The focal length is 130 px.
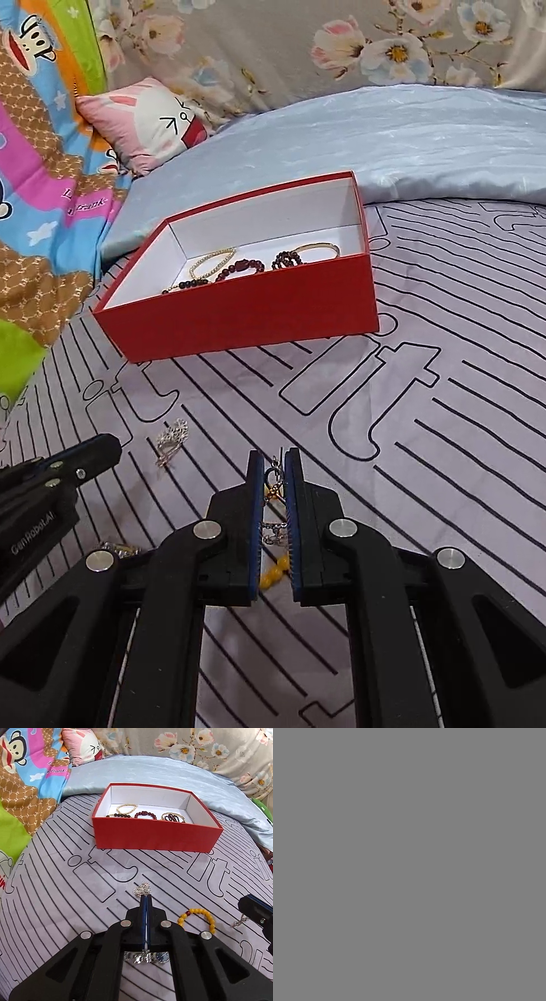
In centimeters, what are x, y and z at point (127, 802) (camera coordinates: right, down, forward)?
(-2.8, -17.3, 32.8)

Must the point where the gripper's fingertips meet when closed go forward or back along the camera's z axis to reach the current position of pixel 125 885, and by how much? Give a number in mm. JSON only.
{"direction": "forward", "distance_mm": 56}

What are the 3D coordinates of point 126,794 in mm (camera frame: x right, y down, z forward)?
(-29, -188, 310)

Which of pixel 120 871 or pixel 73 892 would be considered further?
pixel 120 871

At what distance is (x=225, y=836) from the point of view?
28.7 cm

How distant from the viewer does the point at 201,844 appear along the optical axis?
0.220 metres

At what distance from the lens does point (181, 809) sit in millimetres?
343

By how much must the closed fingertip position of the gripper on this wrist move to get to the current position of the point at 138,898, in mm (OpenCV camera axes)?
(-7, 13, 46)

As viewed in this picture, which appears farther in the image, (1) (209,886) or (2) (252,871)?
(2) (252,871)

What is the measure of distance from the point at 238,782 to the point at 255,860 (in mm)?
1102

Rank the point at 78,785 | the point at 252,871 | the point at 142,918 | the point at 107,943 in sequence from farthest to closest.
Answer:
the point at 78,785
the point at 252,871
the point at 142,918
the point at 107,943

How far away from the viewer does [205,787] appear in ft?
1.580

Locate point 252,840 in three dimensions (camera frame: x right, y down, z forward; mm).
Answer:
(398, -83, 308)

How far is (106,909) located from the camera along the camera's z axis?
0.163 m

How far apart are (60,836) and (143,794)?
23.1 centimetres

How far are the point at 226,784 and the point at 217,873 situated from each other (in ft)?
3.485

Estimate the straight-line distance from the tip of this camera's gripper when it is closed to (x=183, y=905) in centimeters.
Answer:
7.7

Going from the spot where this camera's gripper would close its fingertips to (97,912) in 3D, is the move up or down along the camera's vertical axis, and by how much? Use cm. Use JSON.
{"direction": "down", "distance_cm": 3.0}

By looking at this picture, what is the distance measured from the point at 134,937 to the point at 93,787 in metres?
0.420

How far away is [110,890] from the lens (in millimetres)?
180

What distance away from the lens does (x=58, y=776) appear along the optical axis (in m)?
0.348

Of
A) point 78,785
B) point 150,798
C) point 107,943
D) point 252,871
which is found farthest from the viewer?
point 78,785

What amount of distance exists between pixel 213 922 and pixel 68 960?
0.606ft

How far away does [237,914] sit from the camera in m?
0.159

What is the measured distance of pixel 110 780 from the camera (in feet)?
1.238

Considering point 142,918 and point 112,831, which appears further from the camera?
point 112,831

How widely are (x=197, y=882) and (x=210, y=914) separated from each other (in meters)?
0.061
